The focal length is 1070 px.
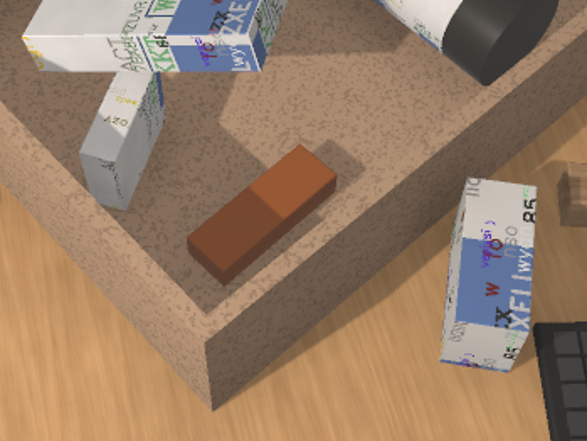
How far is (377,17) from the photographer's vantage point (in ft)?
2.948

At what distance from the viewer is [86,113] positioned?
2.770 ft

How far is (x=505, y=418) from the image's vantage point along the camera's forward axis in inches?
28.78

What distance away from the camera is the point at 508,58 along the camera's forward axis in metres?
0.845

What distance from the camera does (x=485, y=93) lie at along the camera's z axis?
2.352ft

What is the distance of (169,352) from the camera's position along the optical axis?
0.717 meters

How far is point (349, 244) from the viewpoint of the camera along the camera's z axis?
69.2 cm
